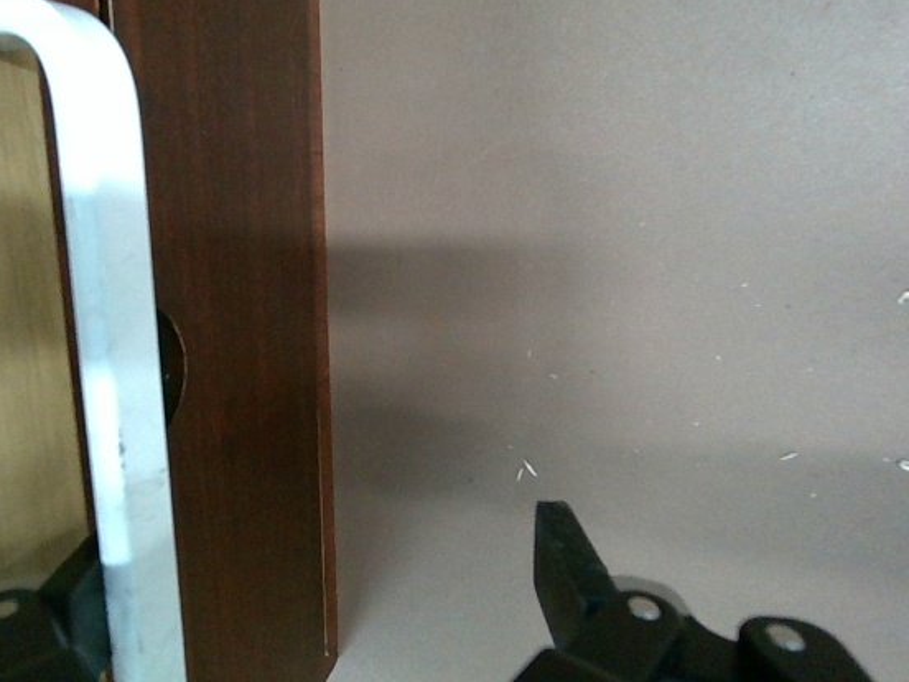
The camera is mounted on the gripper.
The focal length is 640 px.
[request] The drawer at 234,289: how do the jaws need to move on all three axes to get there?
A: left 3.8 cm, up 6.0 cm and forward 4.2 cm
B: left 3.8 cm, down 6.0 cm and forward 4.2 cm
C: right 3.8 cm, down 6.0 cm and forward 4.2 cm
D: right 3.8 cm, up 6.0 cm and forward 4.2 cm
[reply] A
